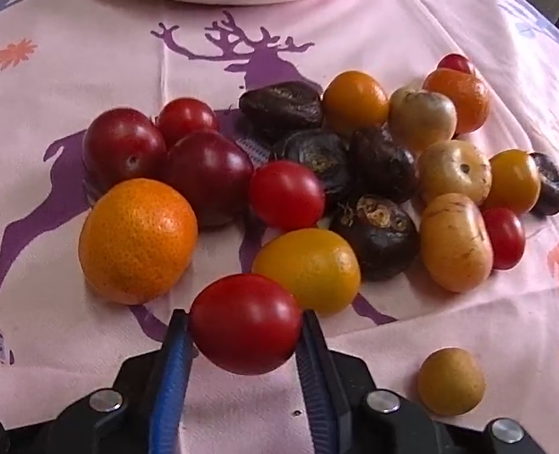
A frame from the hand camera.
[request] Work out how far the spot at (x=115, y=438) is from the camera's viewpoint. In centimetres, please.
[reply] 6.9
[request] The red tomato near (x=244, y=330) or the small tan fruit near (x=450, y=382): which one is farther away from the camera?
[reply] small tan fruit
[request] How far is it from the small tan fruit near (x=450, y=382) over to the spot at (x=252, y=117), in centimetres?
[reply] 15.4
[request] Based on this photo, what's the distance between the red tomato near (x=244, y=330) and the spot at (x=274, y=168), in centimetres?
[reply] 7.6
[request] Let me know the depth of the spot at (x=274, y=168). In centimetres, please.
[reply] 16.3
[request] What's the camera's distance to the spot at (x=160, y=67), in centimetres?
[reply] 23.7
